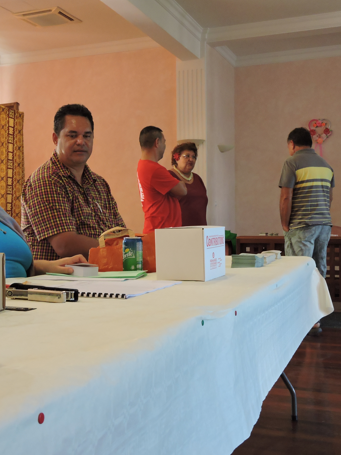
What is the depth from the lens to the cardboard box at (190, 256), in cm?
181.3
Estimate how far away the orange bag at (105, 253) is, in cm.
210.0
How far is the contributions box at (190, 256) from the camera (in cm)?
181.3
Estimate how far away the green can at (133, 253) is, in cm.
202.1
